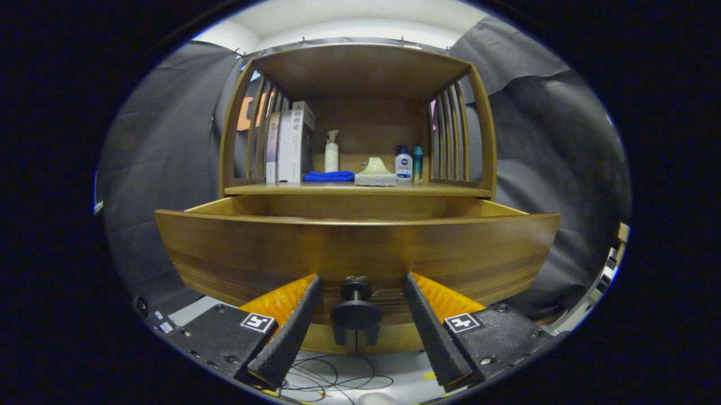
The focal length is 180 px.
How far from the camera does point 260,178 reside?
1.413 feet

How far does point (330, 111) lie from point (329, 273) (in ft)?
2.100

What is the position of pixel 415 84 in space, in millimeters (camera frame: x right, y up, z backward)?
(159, 444, -435)

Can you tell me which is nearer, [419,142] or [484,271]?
[484,271]

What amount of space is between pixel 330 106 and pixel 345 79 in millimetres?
160

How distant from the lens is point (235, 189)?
285mm

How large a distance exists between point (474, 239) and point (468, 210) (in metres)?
0.222

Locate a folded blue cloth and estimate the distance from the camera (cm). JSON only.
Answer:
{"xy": [329, 176], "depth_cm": 48.5}

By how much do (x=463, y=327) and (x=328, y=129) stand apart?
681 mm

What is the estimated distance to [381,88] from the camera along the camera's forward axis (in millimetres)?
484

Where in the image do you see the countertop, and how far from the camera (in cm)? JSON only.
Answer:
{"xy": [450, 191], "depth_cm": 29.6}

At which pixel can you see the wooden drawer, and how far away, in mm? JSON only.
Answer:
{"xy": [355, 247], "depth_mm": 142}

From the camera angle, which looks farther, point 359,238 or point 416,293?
point 359,238

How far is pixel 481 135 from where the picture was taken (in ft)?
0.993

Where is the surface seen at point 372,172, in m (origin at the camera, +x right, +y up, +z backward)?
(0.012, 0.064, -0.308)

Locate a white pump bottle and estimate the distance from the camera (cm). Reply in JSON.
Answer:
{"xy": [332, 151], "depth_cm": 56.9}

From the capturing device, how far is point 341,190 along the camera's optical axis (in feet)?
0.933

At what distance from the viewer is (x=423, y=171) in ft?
2.081

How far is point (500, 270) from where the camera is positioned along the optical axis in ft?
0.521

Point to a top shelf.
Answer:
(360, 67)

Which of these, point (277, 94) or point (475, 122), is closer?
point (277, 94)

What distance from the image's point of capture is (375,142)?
61.1 cm

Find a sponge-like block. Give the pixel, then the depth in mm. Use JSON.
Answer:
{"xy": [375, 171], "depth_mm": 308}
